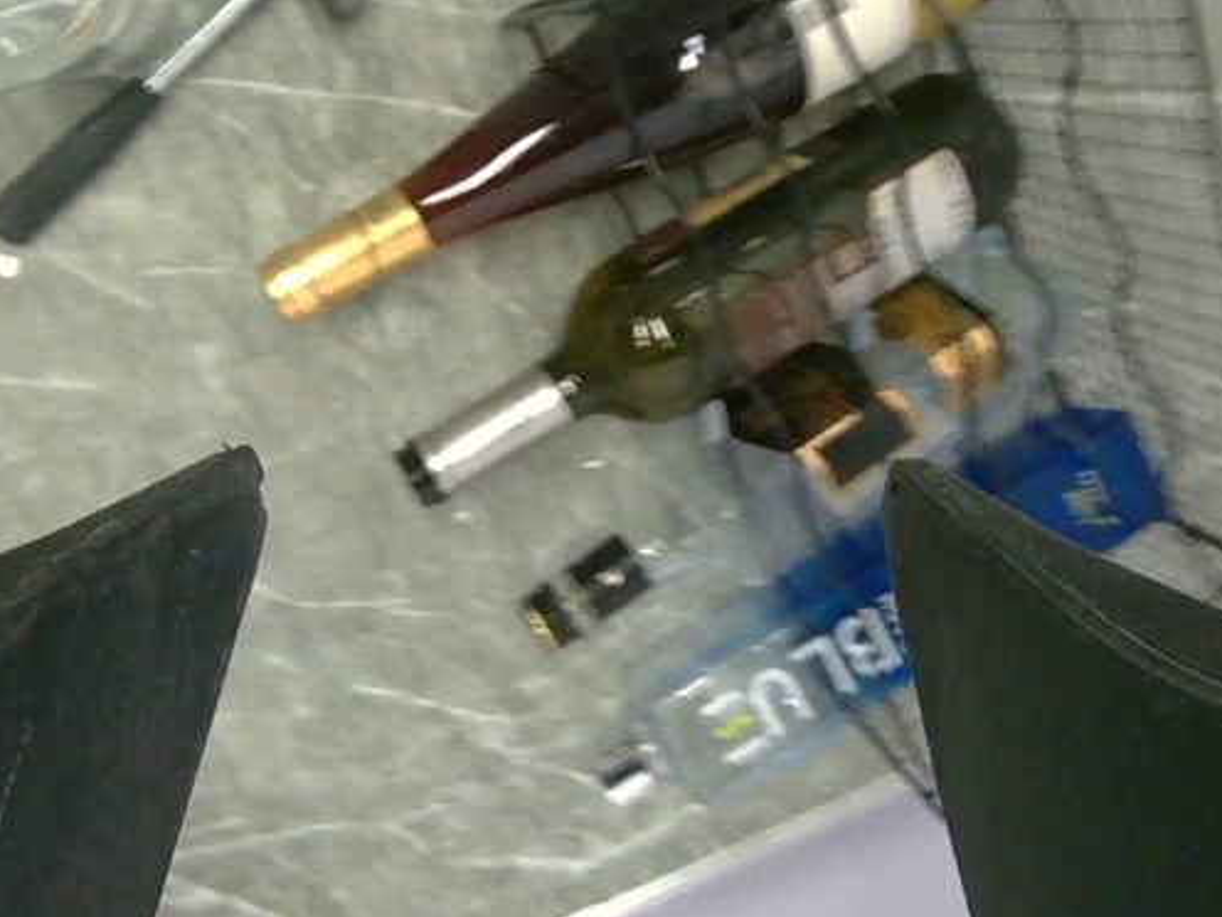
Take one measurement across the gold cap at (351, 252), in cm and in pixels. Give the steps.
Real span ≈ 6.2 cm
Opposite edges: (271, 296), (418, 216)
Apparent span = √((418 − 271)² + (296 − 216)²) = 167 px
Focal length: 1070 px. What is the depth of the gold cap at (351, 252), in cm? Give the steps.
Depth = focal length × real span ÷ apparent span = 1070 × 6.2 ÷ 167 = 39.7 cm
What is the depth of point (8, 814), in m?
0.089
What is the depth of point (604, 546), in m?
0.467
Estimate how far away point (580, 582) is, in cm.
45.6
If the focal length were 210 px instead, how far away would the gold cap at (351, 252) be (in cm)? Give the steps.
Depth = focal length × real span ÷ apparent span = 210 × 6.2 ÷ 167 = 7.8 cm
